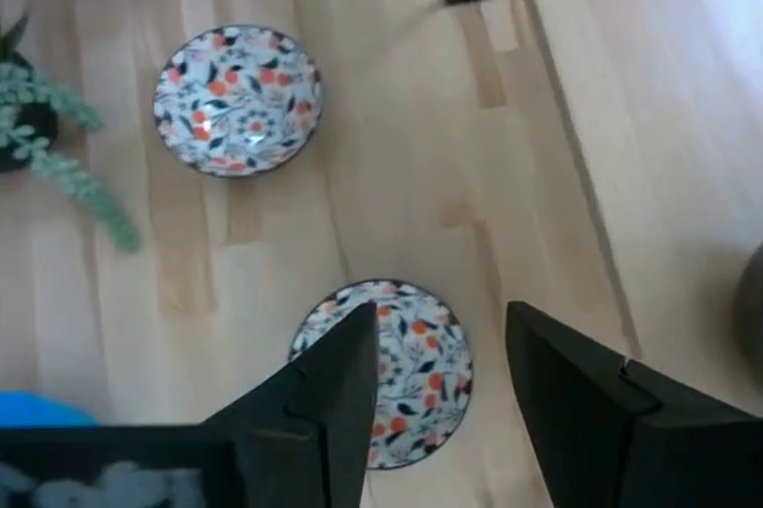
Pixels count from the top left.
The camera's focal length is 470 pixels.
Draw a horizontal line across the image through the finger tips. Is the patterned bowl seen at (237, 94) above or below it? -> Above
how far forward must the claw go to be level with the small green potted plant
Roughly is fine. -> 9 inches
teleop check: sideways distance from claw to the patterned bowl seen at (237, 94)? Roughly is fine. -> Left by 6 inches
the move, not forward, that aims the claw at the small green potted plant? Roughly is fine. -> Left by 11 inches / up by 2 inches
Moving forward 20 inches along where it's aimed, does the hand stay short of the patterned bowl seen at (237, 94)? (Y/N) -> N
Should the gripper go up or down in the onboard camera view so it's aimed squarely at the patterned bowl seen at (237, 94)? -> Up
